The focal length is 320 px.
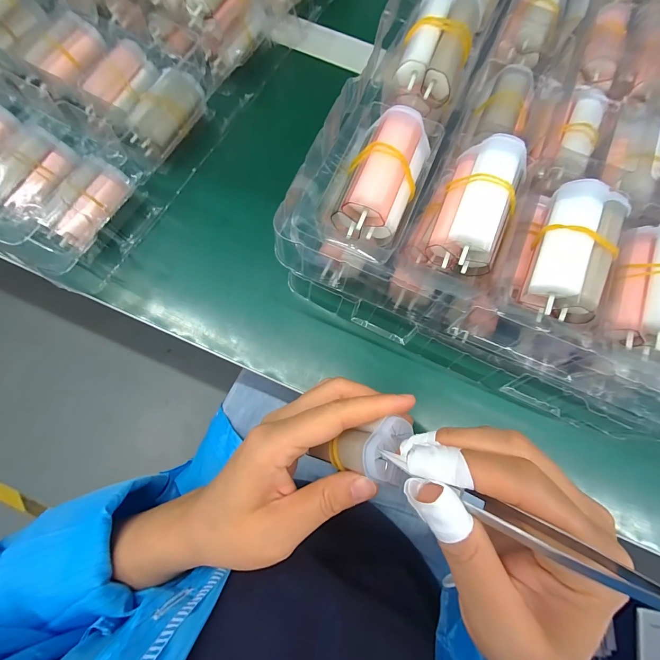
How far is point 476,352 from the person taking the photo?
0.767 ft

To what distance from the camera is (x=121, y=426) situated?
3.020ft

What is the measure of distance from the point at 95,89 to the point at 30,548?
0.32 meters

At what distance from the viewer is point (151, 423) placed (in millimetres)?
949

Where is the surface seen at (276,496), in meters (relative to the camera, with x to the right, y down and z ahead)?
(-0.028, 0.088, 0.170)

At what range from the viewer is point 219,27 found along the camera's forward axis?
0.25 meters

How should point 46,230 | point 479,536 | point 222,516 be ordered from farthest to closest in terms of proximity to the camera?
point 46,230, point 222,516, point 479,536

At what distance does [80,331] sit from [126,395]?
0.21m

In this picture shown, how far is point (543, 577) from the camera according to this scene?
12.5 centimetres

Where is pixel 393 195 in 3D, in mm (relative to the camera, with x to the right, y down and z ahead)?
(32, -69, 165)

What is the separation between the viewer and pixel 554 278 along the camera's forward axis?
0.16 meters

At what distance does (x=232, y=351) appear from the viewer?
0.24 meters

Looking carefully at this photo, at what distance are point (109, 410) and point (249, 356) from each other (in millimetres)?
884

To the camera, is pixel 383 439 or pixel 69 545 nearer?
pixel 383 439

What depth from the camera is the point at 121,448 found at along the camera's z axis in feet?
3.02

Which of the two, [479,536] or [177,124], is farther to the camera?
[177,124]

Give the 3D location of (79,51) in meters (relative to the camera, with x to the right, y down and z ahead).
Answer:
(-0.206, -0.229, 0.265)

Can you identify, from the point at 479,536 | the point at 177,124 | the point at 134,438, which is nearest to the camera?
the point at 479,536

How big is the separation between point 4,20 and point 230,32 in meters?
0.18

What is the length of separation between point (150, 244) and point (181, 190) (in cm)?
5.3

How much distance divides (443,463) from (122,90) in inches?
13.98

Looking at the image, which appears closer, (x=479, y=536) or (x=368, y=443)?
(x=479, y=536)

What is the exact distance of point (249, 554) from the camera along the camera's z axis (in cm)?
15.8
